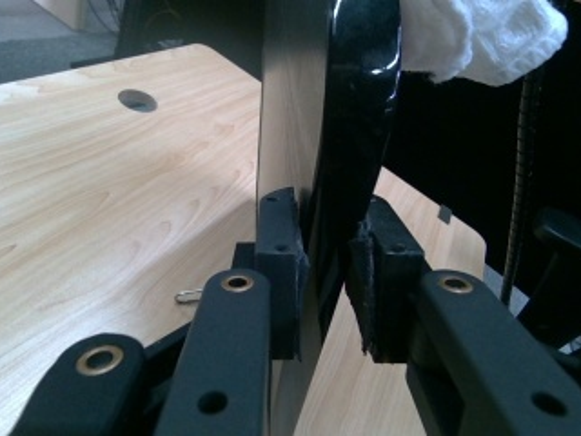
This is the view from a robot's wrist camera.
### Which would the camera see as farther away: point [338, 95] or the small metal clip at [189, 295]? Answer in a sentence.
The small metal clip at [189, 295] is the farther one.

### How far is the tabletop at [33, 171] from me, looking through this camera? Answer in a sentence.
I'd say 36.0 cm.

### Which is the more faraway one, point [189, 267] or point [394, 227]? Answer in a sentence.
Point [189, 267] is more distant.

### the depth at point [60, 42]? Tell me briefly.
164.3 cm from the camera.

